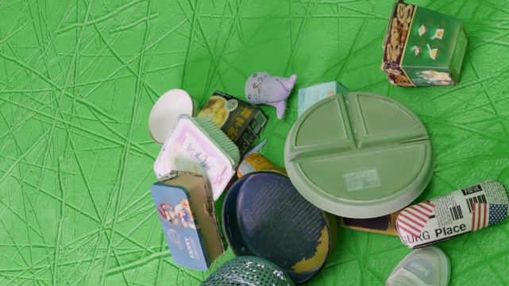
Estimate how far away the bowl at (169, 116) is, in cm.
140.2
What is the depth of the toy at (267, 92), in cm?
131.0
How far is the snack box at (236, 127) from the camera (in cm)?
132.5
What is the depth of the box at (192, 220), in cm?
127.2
